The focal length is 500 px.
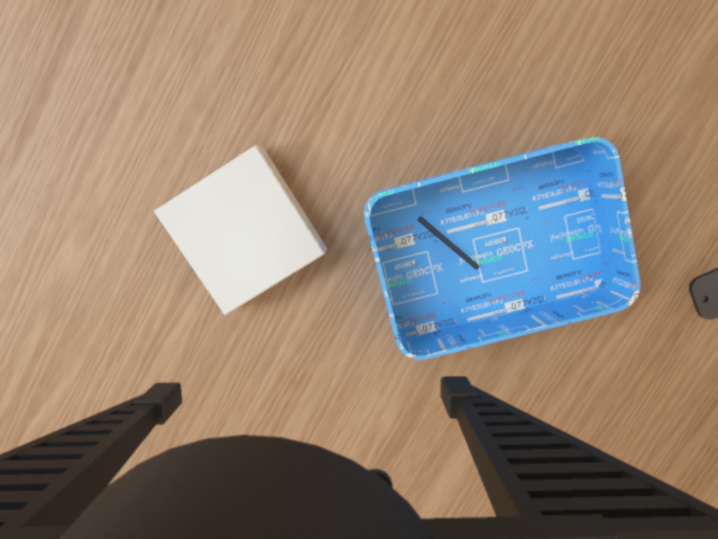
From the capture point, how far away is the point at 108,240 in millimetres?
290

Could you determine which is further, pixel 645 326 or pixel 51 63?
pixel 645 326

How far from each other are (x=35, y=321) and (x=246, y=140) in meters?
0.165

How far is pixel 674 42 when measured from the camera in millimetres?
273

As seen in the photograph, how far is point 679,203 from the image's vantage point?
0.288 metres

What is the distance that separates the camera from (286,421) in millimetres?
309

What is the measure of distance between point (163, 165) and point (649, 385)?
31.5 cm

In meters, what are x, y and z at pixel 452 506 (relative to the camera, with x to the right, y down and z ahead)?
(0.059, 0.151, 0.319)

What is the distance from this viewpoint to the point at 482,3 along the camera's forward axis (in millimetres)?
270

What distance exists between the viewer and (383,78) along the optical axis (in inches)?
10.85

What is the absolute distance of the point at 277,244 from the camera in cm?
26.7

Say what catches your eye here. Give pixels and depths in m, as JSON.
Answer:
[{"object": "tray", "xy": [518, 243], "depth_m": 0.288}, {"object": "box", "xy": [241, 229], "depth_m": 0.266}]

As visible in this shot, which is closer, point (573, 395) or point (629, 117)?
point (629, 117)

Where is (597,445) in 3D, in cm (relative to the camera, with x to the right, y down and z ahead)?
(14.8, 10.9, 31.3)

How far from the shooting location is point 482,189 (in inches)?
11.14

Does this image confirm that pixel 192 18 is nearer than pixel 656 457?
Yes

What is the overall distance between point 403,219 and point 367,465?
15.5 centimetres

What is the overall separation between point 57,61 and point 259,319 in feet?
0.586
